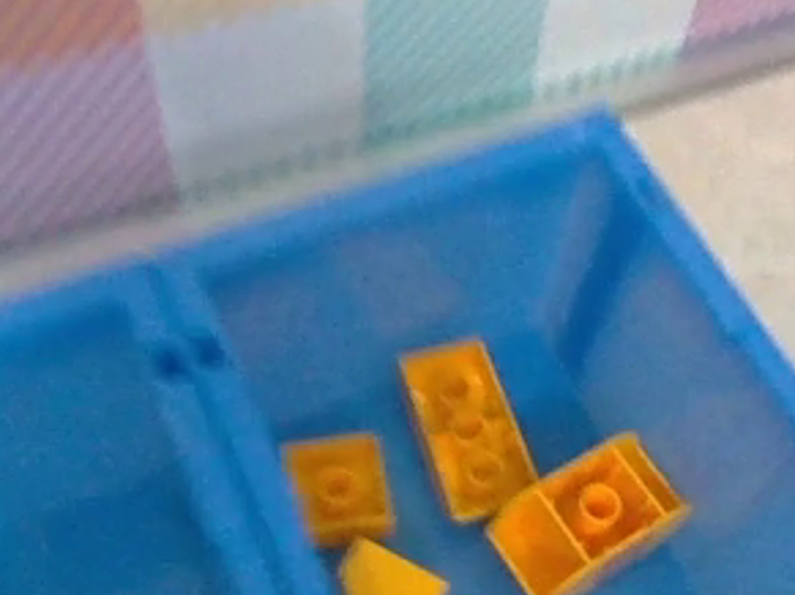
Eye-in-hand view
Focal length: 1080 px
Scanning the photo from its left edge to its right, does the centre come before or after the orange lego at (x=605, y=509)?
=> before
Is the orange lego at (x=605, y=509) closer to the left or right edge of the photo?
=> right
